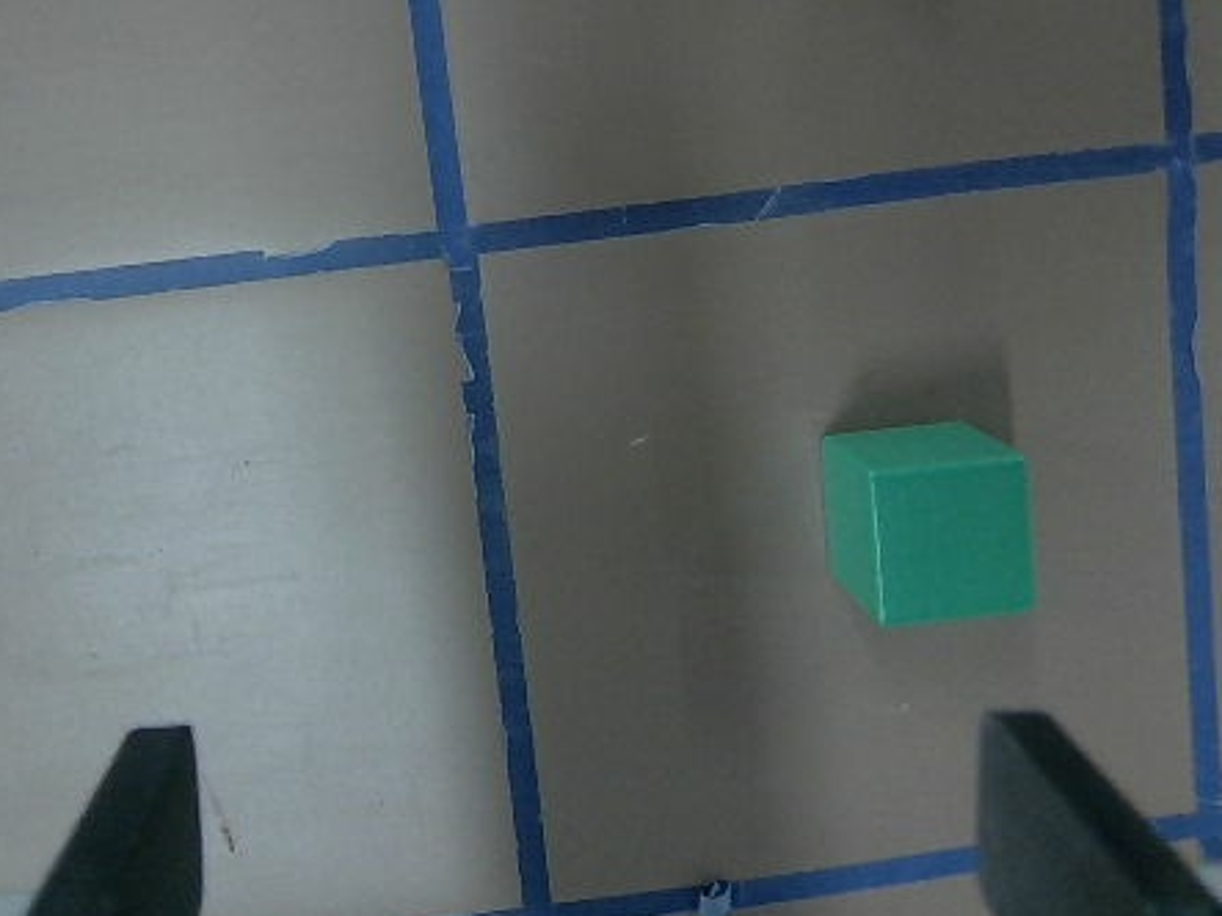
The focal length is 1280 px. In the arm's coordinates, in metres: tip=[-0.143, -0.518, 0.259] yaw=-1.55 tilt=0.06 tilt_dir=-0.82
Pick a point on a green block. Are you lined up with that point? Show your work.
Green block: pixel (928, 503)
Spot straight below the gripper: (484, 404)
Offset right in the picture: about 0.132 m
Offset up in the picture: about -0.026 m
Picture right, in the arm's axes = (cos(yaw), sin(yaw)) = (cos(-1.55), sin(-1.55)) = (0.021, -1.000)
Picture up, in the arm's axes = (-sin(yaw), cos(yaw)) = (1.000, 0.021)
Move = offset right * picture right + offset up * picture up = 0.132 * (0.021, -1.000) + (-0.026) * (1.000, 0.021) = (-0.023, -0.133) m
Goal = tip + move = (-0.143, -0.518) + (-0.023, -0.133) = (-0.166, -0.651) m
Distance to move = sqrt((-0.023)^2 + (-0.133)^2) = 0.135 m
Lined up (within 0.02 m)? 0.135 >= 0.02, so no
